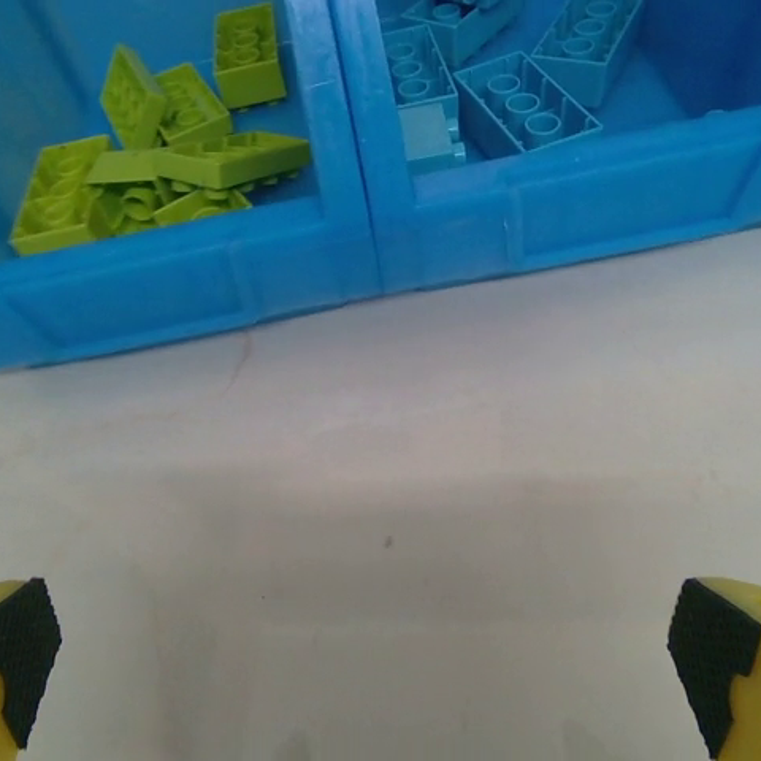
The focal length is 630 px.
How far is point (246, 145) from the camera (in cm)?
26.6
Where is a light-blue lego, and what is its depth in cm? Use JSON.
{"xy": [585, 48], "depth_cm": 26.8}
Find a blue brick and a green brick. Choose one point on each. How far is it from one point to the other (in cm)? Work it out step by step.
Blue brick: at (462, 27), depth ≈ 28.9 cm
Green brick: at (246, 62), depth ≈ 29.6 cm
Offset in the image plane ≈ 10.3 cm
Depth offset = 29.6 - 28.9 = 0.7 cm
Distance = sqrt(offset in the image plane^2 + depth offset^2) = sqrt(10.3^2 + 0.7^2) = 10.3 cm
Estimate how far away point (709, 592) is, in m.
0.084
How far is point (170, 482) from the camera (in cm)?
19.7
